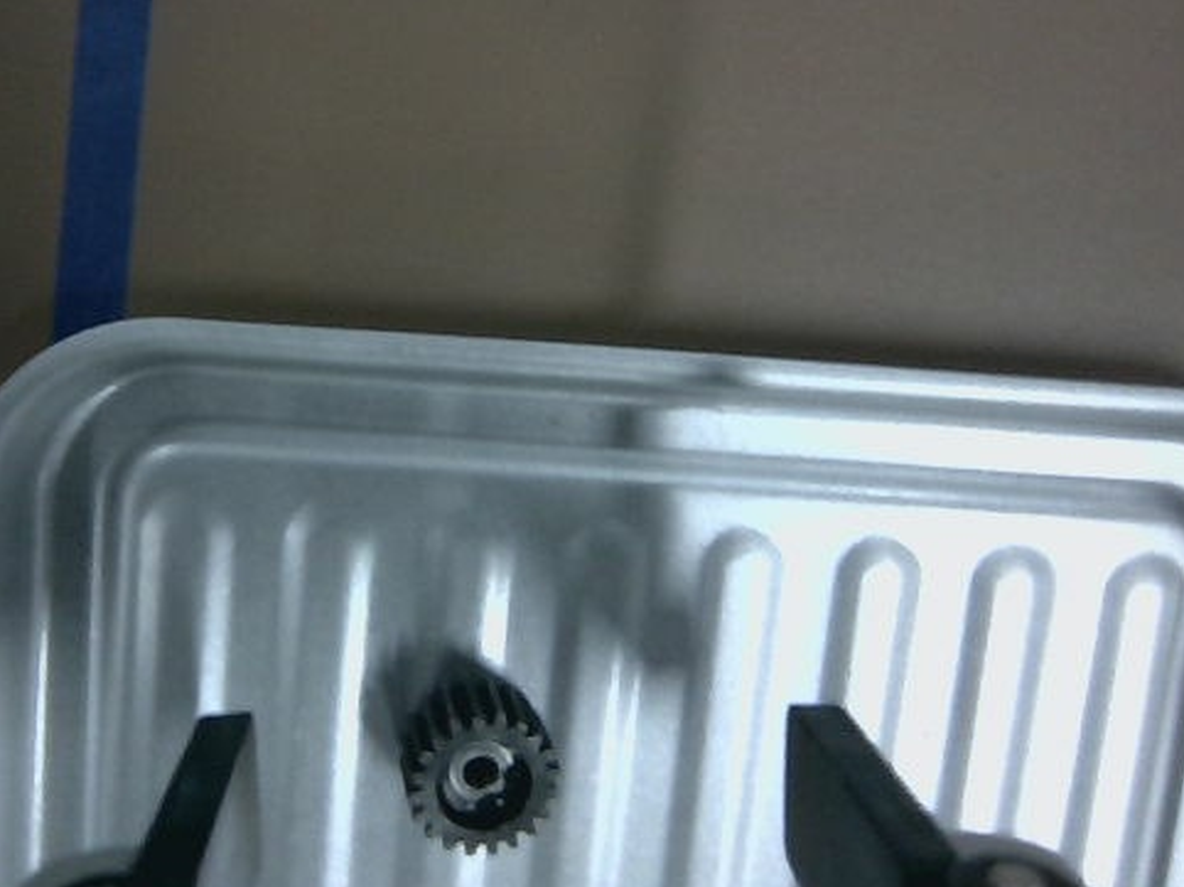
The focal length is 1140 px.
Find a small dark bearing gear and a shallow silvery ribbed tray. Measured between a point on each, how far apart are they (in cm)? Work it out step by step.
Small dark bearing gear: at (480, 762), depth ≈ 15.8 cm
Shallow silvery ribbed tray: at (212, 517), depth ≈ 16.2 cm
Gap across the image ≈ 5.0 cm
Depth gap = 16.2 − 15.8 = 0.4 cm
Straight-line distance = √(gap across the image² + depth gap²) = √(5.0² + 0.4²) = 5.0 cm
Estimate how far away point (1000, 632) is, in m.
0.17
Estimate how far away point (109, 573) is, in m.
0.16
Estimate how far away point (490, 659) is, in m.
0.17
